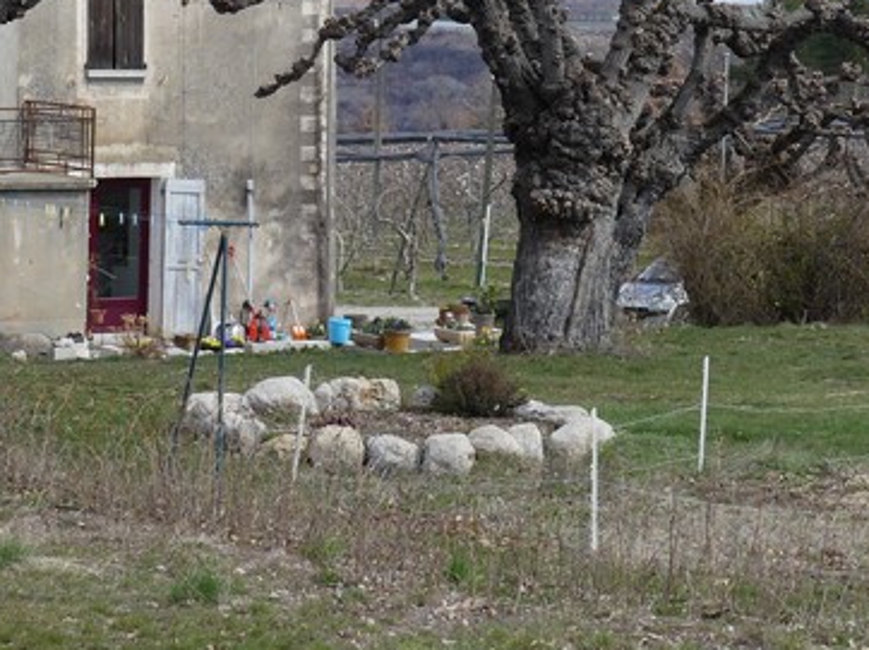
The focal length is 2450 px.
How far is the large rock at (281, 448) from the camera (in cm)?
1812.5
